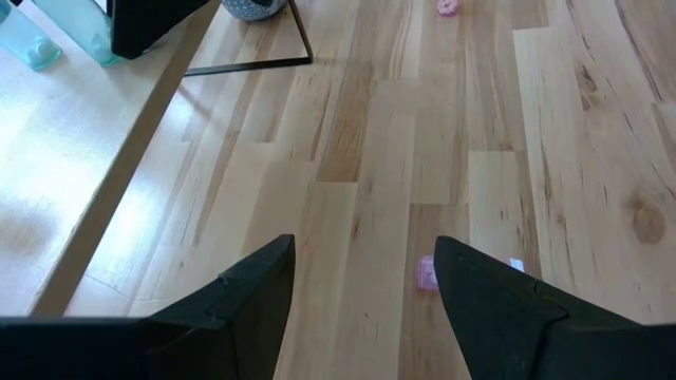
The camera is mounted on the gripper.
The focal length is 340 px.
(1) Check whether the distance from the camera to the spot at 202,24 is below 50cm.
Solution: Yes
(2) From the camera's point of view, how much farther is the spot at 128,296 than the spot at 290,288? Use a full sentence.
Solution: The additional distance from the camera to the spot at 128,296, beyond the spot at 290,288, is 19.4cm.
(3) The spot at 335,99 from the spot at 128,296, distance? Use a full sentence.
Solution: The distance separating the spot at 335,99 and the spot at 128,296 is roughly 26.1cm.
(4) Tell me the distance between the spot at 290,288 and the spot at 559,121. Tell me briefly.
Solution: Straight-line distance, the spot at 290,288 to the spot at 559,121: 27.1cm.
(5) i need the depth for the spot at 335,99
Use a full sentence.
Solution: From the lens, the spot at 335,99 is about 34.6cm away.
